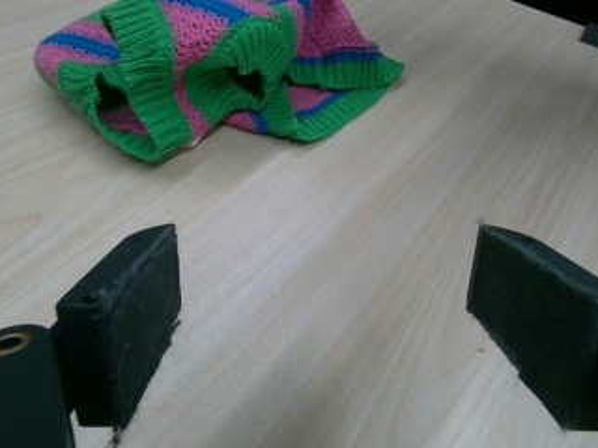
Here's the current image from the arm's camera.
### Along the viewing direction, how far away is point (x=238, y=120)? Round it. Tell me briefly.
The z-distance from the camera to point (x=238, y=120) is 22 cm.

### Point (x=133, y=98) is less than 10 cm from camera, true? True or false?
false

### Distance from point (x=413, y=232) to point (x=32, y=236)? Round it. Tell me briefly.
The direct distance between point (x=32, y=236) and point (x=413, y=232) works out to 17 cm.

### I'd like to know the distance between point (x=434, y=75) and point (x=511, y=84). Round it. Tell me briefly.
The Euclidean distance from point (x=434, y=75) to point (x=511, y=84) measures 6 cm.

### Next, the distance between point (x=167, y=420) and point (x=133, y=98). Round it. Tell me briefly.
The distance separating point (x=167, y=420) and point (x=133, y=98) is roughly 13 cm.

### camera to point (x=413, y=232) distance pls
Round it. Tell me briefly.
The depth of point (x=413, y=232) is 19 cm.

